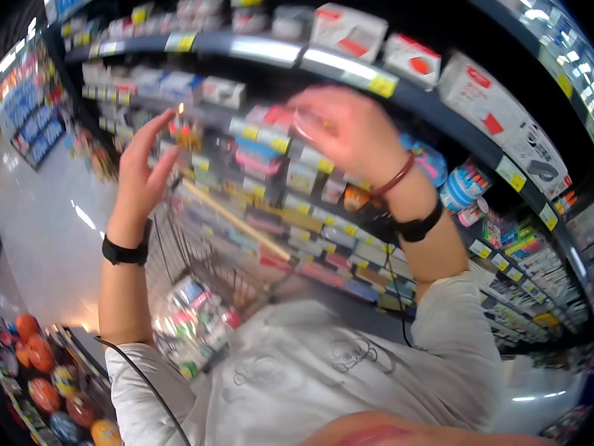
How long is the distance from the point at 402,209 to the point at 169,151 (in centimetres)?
27.7

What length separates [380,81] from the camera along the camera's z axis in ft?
0.980

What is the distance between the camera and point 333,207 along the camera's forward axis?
2.613 ft

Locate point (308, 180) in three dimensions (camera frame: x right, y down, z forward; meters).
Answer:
(0.037, -0.131, 0.703)

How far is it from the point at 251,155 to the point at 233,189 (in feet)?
0.989

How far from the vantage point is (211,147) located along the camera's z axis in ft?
2.612

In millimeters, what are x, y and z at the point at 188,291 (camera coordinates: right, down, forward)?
(-522, 326, 976)

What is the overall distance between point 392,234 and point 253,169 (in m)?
0.529

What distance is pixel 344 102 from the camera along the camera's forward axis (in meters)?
0.200

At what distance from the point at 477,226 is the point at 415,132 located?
1.059 feet

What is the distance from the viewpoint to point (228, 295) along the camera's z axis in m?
1.013

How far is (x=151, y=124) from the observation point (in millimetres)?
222

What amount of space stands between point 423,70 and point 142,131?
43.6 cm

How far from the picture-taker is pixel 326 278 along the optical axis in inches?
51.15

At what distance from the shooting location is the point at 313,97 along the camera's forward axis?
0.688ft

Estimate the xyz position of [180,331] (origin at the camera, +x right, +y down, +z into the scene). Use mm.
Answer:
(-531, 494, 864)

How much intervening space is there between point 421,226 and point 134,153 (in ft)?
1.158

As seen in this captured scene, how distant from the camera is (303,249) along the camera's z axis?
1.160 meters
